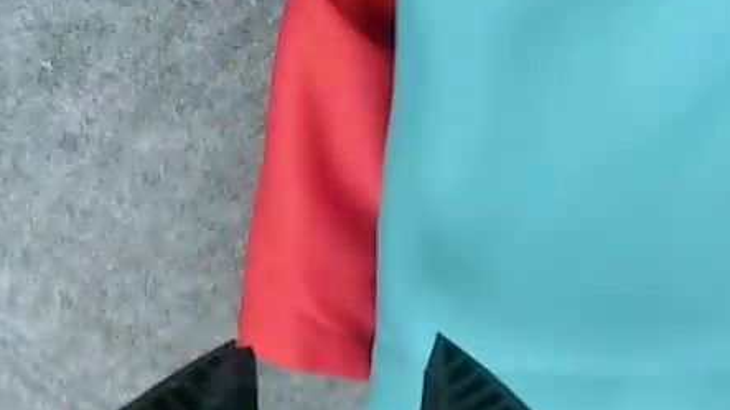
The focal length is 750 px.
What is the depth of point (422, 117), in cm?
17.6
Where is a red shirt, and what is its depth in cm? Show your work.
Pixel: (317, 140)
Edges: (267, 119), (387, 127)
Span in the image = sqrt((387 - 267)^2 + (127 - 119)^2) = 120 px
Actual span ≈ 2.9 cm
Distance = focal length * actual span / span in the image = 750 * 2.9 / 120 = 18.1 cm
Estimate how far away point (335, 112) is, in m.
0.17
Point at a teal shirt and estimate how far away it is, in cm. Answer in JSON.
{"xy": [613, 172], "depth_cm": 18.9}
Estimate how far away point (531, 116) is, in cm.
18.0
